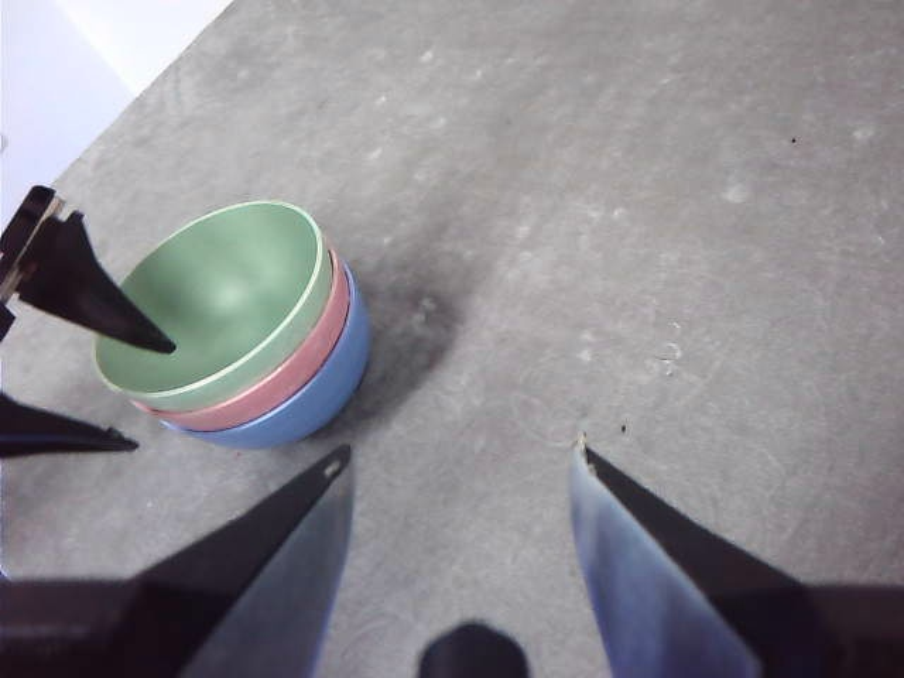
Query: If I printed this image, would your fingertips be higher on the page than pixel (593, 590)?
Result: Yes.
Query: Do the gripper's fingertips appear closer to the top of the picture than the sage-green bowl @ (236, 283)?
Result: No.
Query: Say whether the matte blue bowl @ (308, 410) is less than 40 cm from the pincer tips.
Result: Yes.
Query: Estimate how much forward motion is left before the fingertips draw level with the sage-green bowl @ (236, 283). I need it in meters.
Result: About 0.313 m along the axis.
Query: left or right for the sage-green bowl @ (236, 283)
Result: I'd say left.
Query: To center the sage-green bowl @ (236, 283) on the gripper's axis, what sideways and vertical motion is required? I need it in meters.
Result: Shift 0.157 m left and 0.053 m down.
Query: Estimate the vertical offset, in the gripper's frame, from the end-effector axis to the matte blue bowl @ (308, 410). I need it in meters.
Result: Move 0.105 m down.
